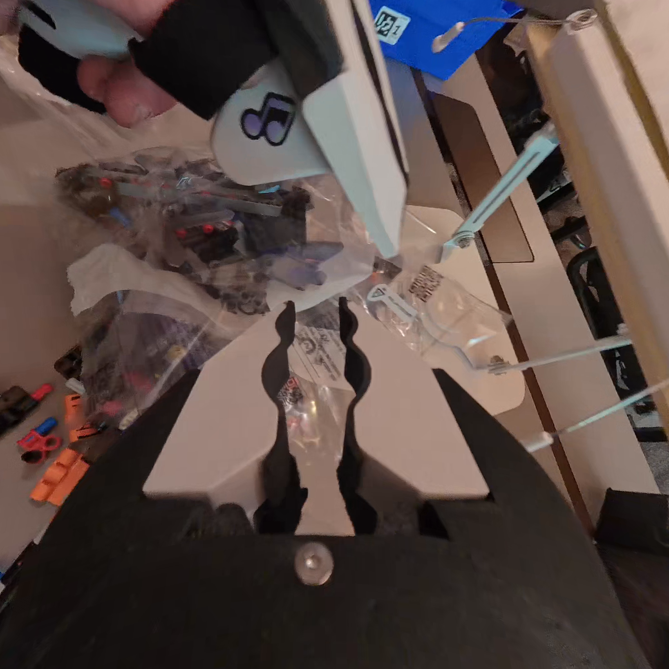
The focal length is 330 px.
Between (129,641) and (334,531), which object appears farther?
(334,531)

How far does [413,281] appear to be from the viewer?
29.5cm

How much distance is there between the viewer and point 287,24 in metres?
0.078

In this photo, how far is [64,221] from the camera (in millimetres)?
194

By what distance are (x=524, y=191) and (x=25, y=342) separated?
1.930ft

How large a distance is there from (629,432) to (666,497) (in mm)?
122

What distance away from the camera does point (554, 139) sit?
0.229m

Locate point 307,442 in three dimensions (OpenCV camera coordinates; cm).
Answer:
(-2.0, 7.5, 22.8)

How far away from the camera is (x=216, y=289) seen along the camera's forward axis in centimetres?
19.8

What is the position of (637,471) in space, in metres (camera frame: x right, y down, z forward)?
(0.364, 0.166, 0.418)

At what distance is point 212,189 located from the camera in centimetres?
21.6

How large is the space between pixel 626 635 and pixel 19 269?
0.265 metres

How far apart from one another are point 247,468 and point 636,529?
42.6 centimetres

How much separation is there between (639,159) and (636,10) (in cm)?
8.2

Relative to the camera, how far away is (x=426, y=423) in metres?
0.079

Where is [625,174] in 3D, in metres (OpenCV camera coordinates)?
(0.138, -0.076, 0.166)

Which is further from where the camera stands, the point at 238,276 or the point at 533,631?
the point at 238,276

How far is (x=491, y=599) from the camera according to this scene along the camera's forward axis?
47mm

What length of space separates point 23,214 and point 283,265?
15.5 centimetres

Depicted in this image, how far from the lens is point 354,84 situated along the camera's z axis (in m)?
0.087
